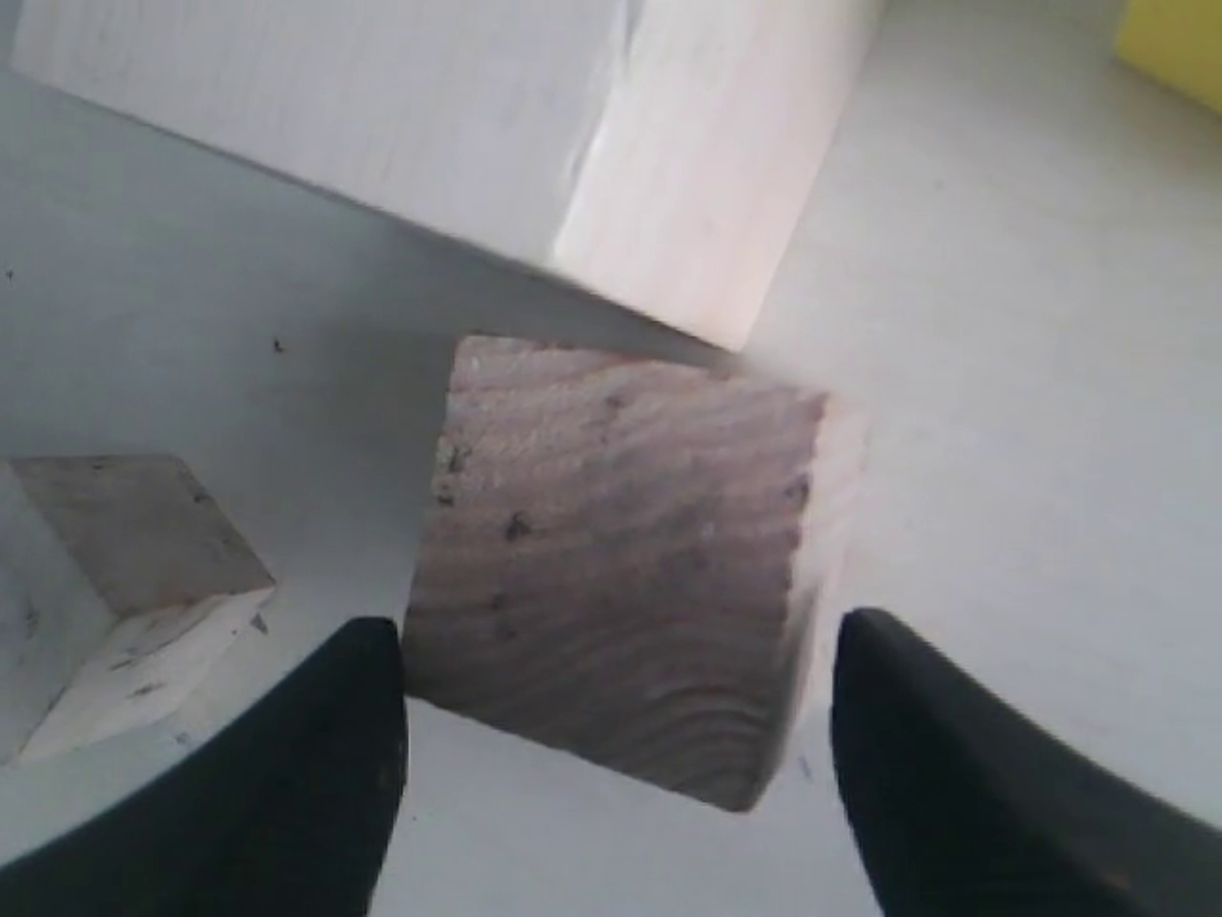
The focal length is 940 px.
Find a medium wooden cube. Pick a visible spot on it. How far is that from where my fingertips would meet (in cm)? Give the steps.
Where the fingertips would meet: pixel (619, 685), depth ≈ 12.0 cm
Medium wooden cube: pixel (621, 575), depth ≈ 11.3 cm
Ahead = object depth - fingertip depth = 11.3 - 12.0 = -0.7 cm
Right of the fingertips ≈ 0.0 cm
Down from the fingertips ≈ -1.5 cm
Straight-line distance = √(ahead² + right² + down²) = √((-0.7)² + 0.0² + (-1.5)²) = 1.7 cm
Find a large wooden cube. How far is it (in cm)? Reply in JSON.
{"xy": [480, 134], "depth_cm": 8.9}
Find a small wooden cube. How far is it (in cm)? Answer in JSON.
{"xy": [125, 583], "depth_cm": 16.4}
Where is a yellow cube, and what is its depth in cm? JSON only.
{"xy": [1175, 46], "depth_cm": 12.5}
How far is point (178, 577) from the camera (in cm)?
17.4
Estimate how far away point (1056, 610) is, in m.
0.143
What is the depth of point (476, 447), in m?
0.121
